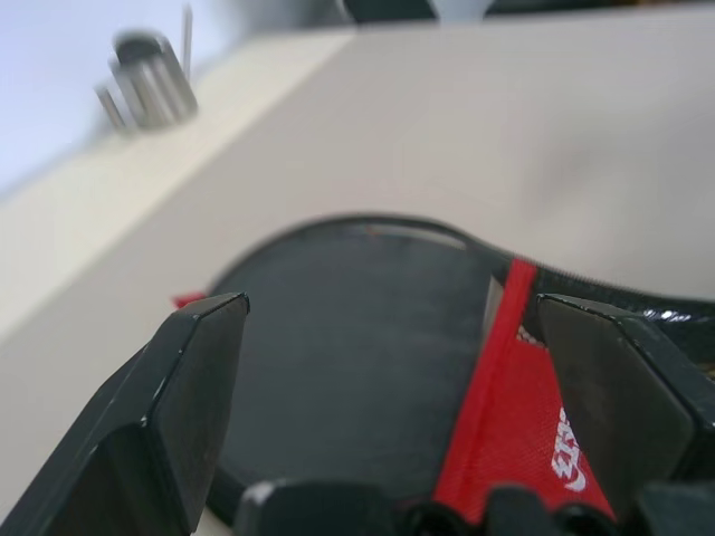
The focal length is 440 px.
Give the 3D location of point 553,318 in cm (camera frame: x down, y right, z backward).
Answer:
(1.1, 4.4, -9.9)

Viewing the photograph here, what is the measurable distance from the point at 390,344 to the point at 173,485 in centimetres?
17.1

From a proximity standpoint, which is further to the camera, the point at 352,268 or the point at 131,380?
the point at 352,268

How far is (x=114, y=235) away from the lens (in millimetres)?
385

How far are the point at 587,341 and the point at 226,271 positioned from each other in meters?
0.255

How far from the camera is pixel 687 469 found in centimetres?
6.1

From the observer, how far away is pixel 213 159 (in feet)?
1.484

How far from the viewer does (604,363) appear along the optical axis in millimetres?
77

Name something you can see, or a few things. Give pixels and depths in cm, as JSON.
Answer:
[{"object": "black fabric", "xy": [358, 336], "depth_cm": 23.6}]

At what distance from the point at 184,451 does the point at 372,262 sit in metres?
0.216

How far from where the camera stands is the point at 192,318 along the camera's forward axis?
0.076 metres

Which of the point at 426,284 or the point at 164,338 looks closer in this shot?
the point at 164,338

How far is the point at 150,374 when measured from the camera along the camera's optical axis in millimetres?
65

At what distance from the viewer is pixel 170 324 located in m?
0.075

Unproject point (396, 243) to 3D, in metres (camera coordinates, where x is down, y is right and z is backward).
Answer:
(-0.017, 0.024, -0.287)

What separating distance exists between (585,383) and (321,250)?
0.224m

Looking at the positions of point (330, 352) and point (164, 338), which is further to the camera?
point (330, 352)

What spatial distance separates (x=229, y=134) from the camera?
49.0cm
